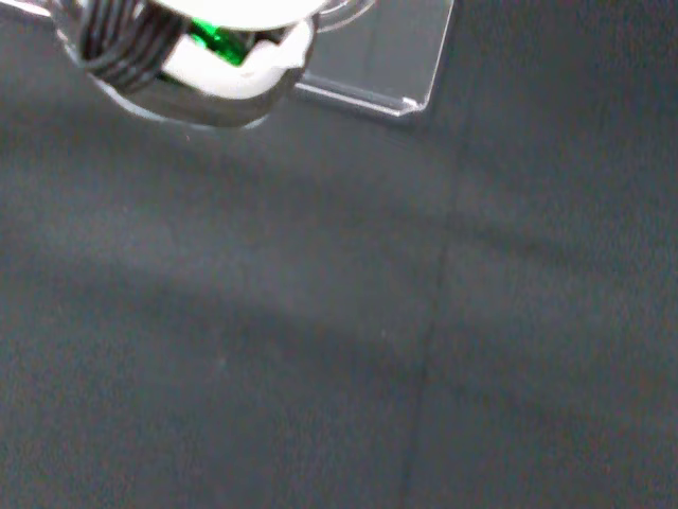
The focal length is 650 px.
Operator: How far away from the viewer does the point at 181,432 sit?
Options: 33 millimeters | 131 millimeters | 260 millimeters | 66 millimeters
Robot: 260 millimeters
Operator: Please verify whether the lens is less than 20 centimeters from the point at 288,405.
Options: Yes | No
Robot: No
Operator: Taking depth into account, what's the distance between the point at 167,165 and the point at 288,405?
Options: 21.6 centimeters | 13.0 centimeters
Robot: 13.0 centimeters
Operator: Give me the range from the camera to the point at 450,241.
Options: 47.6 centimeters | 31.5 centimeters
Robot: 31.5 centimeters
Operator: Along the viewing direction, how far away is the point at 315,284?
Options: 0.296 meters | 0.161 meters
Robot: 0.296 meters
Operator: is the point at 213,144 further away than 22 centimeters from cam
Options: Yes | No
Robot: Yes
